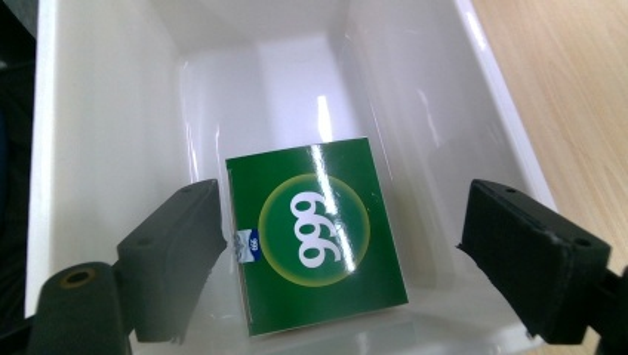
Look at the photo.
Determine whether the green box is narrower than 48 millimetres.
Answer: Nope.
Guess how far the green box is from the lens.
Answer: 148 millimetres.
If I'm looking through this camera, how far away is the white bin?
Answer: 262 millimetres.
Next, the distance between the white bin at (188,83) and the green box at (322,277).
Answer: 198 millimetres.
